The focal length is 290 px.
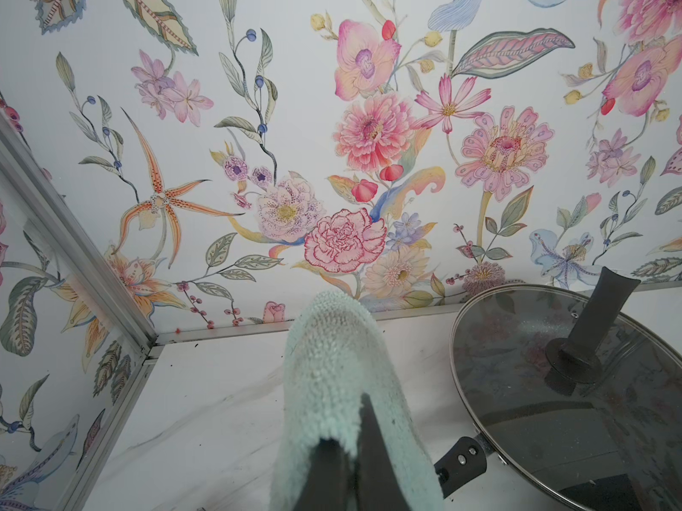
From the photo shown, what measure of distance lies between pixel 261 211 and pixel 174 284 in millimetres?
237

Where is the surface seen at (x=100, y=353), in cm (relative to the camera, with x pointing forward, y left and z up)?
(54.3, 43.5, -16.6)

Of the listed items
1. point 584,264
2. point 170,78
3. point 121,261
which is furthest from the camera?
point 584,264

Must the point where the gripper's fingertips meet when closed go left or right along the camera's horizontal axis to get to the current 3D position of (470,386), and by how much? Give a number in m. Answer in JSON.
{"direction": "right", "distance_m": 0.170}

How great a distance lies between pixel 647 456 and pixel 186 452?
591mm

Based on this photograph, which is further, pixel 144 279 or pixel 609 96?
pixel 144 279

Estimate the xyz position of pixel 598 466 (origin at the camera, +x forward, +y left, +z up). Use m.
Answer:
(0.311, -0.286, -0.220)

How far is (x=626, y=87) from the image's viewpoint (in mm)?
395

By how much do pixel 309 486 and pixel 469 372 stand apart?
15.59 inches

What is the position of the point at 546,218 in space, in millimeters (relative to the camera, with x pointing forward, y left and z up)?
(523, -387, 66)

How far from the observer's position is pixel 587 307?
0.36 m

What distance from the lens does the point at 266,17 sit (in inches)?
13.42

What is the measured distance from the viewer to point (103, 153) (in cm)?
42.3

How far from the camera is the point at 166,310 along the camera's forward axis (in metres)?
0.61

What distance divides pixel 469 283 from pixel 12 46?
76.4 cm

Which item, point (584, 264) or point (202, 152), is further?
point (584, 264)

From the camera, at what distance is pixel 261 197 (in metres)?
0.47

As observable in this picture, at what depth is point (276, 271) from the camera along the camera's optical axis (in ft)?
1.85

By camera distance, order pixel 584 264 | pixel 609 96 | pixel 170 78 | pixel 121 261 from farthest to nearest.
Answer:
pixel 584 264 → pixel 121 261 → pixel 609 96 → pixel 170 78

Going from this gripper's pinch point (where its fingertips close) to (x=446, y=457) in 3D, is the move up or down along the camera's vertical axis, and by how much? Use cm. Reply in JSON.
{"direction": "down", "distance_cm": 16.2}

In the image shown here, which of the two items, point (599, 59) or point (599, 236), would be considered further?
point (599, 236)

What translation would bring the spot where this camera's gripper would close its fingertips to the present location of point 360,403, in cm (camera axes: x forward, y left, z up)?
(-1.5, -0.1, 1.0)

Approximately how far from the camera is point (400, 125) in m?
0.42

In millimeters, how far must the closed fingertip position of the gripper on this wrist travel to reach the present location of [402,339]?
471

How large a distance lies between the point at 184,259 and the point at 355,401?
0.54 meters

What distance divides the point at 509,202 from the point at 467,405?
334mm

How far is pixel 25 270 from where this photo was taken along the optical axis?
433mm
